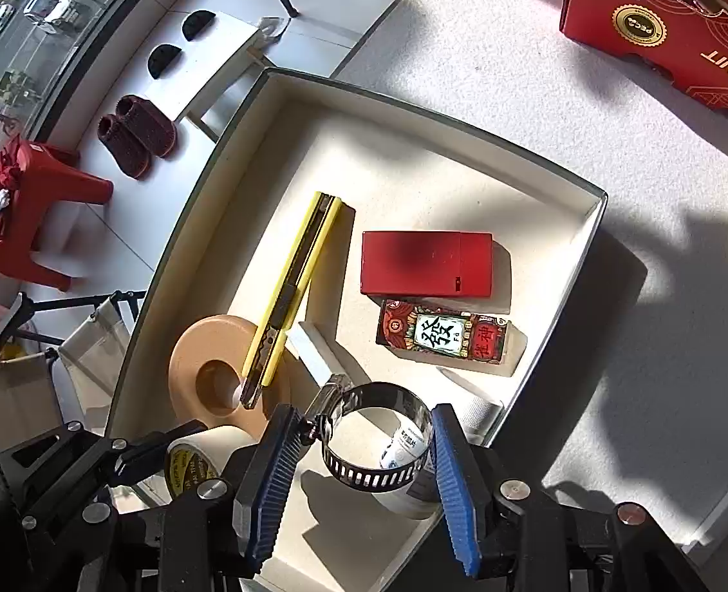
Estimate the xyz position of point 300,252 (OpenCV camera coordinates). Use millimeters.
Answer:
(-34, -23, 213)

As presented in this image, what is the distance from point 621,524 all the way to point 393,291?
155 millimetres

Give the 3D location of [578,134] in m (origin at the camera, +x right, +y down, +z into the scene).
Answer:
(0.128, -0.098, 0.198)

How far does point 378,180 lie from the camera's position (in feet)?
0.720

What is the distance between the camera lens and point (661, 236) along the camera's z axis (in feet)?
0.596

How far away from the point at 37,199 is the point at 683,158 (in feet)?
4.200

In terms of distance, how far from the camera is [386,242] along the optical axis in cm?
20.4

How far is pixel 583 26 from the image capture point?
0.182 m

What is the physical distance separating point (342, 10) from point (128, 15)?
0.810 m

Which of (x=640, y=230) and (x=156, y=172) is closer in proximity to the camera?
(x=640, y=230)

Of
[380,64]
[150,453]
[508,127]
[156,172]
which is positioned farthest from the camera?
[156,172]

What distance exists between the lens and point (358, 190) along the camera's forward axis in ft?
0.728

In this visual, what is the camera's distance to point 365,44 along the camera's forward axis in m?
0.236

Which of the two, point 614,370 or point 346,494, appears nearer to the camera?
point 614,370

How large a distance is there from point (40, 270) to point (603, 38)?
1.343m

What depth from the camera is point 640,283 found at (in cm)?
18.4

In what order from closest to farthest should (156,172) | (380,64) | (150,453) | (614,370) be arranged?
1. (150,453)
2. (614,370)
3. (380,64)
4. (156,172)

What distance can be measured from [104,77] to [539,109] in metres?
1.487

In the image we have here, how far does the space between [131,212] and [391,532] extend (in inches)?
42.90

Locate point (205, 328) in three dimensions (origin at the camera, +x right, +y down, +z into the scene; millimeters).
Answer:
(-93, 19, 221)

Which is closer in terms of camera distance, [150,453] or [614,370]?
[150,453]

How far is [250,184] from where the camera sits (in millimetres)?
241

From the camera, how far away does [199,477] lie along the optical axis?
0.547 feet
